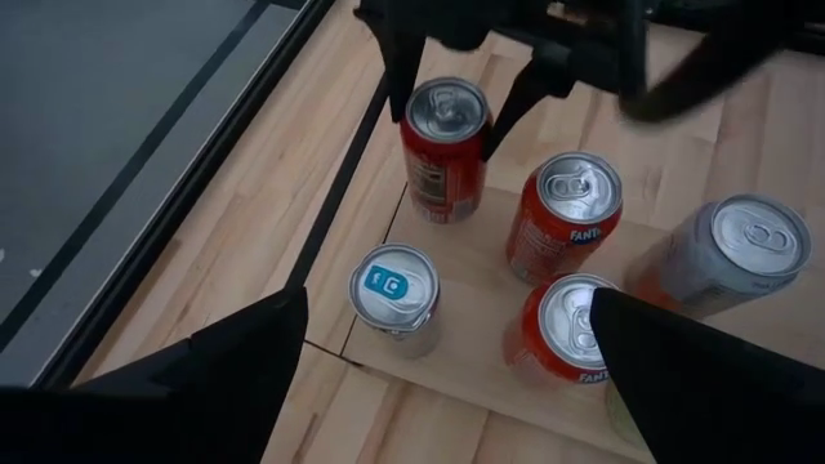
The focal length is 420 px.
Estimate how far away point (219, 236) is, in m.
0.465
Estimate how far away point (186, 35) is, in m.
1.866
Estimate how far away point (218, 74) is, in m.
1.749
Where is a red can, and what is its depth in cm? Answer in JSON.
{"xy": [445, 123], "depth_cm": 27.2}
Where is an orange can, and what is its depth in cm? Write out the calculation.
Pixel: (548, 342)
Edge pixels: (554, 375), (561, 278)
Size in the image = √((561 − 554)² + (375 − 278)²) = 97 px
Real size ≈ 5.6 cm
Distance from the camera = focal length × real size / size in the image = 420 × 5.6 / 97 = 24.2 cm
